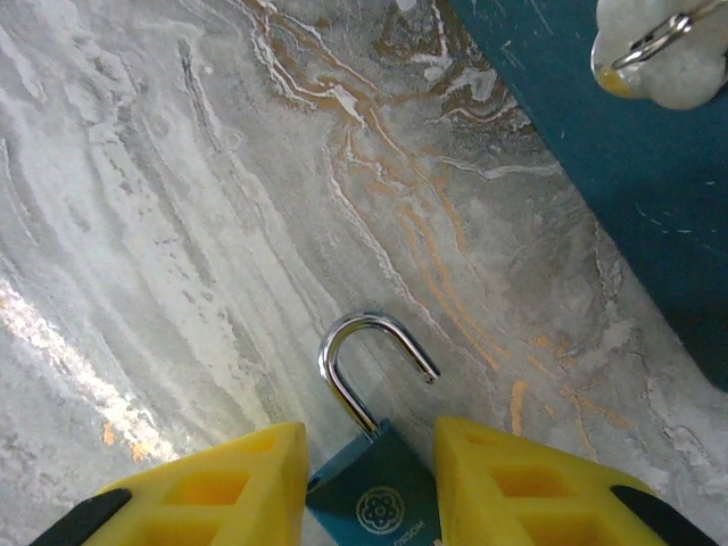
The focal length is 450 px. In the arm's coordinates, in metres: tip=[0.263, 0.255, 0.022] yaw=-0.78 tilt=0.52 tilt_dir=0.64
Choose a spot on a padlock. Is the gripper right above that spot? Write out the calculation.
Padlock: at (381, 502)
Where the gripper would land: (370, 440)
Gap right in the image: about 0.001 m
Gap up in the image: about -0.013 m
Image right, in the arm's axes = (cos(yaw), sin(yaw)) = (cos(-0.78), sin(-0.78)) = (0.711, -0.703)
Image up, in the arm's axes = (-sin(yaw), cos(yaw)) = (0.703, 0.711)
Move = gap right * image right + gap up * image up = 0.001 * (0.711, -0.703) + (-0.013) * (0.703, 0.711) = (-0.008, -0.010) m
New position = tip + move = (0.263, 0.255) + (-0.008, -0.010) = (0.255, 0.245) m
Length of the move = sqrt((-0.008)^2 + (-0.010)^2) = 0.013 m
Lined up (within 0.02 m)? 0.013 < 0.02, so yes
